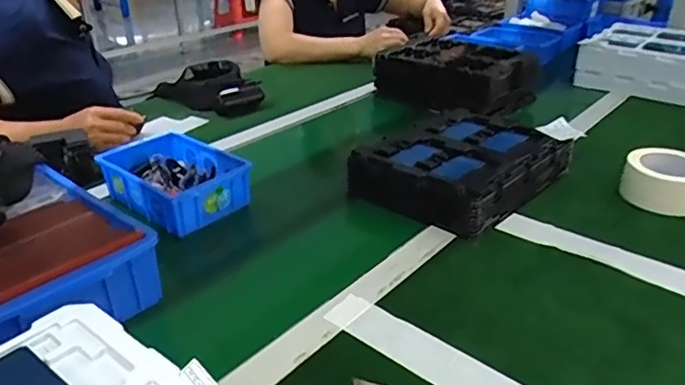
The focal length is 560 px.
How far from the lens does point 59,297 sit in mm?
510

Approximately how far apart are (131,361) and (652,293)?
530mm

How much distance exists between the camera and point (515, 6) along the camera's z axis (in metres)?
1.65

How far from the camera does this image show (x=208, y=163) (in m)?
0.83

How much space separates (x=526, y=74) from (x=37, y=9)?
36.81 inches

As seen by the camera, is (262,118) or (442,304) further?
(262,118)

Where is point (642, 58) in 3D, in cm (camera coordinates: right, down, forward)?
(63.1, -28.2, 117.5)

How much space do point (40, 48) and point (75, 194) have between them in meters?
0.52

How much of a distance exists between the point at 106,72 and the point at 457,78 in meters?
0.73

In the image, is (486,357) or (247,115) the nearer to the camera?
(486,357)

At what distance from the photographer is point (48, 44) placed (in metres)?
1.04

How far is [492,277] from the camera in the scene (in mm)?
635

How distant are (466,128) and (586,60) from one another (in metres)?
0.50

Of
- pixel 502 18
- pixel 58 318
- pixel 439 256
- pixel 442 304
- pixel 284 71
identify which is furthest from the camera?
pixel 502 18

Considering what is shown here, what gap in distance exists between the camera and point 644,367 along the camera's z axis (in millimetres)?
508

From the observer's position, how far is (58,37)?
1.05m

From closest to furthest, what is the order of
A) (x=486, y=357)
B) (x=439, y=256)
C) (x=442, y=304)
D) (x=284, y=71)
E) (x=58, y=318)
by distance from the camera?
(x=58, y=318) → (x=486, y=357) → (x=442, y=304) → (x=439, y=256) → (x=284, y=71)

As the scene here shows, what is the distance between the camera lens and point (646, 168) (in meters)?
0.77

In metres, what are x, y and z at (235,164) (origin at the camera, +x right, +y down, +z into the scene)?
(-0.153, -0.040, 0.797)

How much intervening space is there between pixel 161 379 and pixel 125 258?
7.94 inches

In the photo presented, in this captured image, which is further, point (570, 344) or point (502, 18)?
point (502, 18)

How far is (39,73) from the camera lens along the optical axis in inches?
40.98

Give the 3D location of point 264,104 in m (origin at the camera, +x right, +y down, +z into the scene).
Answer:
(-0.160, -0.181, 1.149)
